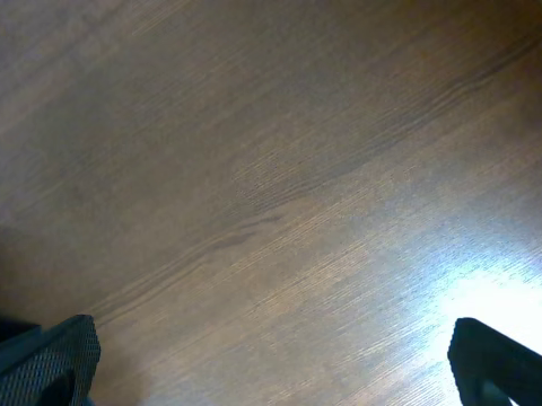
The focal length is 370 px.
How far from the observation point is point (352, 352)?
0.424 metres

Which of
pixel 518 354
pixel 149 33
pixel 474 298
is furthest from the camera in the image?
pixel 149 33

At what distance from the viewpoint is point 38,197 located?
0.454m

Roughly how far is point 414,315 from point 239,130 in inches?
11.63

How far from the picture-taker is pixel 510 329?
411 millimetres

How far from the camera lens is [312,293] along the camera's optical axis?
42.7 cm

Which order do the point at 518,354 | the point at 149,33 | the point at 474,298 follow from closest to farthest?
the point at 518,354 → the point at 474,298 → the point at 149,33

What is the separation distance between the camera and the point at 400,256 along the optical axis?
0.420 meters

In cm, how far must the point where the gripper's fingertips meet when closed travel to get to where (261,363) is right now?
37.2

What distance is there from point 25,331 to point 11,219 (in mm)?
140

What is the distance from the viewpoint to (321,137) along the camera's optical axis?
1.398 feet

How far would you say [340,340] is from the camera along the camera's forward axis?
0.425 metres

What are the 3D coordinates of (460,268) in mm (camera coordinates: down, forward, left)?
(75, 414, -216)

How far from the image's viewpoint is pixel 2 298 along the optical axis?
1.500 feet

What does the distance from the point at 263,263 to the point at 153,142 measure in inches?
7.74

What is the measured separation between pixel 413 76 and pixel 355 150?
0.109 meters

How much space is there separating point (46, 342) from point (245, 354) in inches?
15.30

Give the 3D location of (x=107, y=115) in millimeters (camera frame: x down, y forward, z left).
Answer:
(-107, 447, 199)

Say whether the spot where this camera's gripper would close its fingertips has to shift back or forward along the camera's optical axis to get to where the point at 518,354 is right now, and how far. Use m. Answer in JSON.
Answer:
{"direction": "back", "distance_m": 0.024}

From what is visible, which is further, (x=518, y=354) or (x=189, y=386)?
(x=189, y=386)

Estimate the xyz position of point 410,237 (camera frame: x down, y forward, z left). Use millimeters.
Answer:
(39, 419, -160)

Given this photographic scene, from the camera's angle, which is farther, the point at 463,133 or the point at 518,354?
the point at 463,133

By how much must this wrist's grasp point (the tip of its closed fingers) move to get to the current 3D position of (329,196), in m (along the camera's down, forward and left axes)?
(-0.042, 0.331, -0.067)

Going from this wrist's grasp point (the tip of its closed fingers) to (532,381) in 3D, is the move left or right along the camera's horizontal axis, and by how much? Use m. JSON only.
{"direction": "right", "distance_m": 0.047}

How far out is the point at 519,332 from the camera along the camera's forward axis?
41.0 centimetres

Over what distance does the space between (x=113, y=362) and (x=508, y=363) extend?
0.473 metres

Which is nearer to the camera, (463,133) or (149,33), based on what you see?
(463,133)
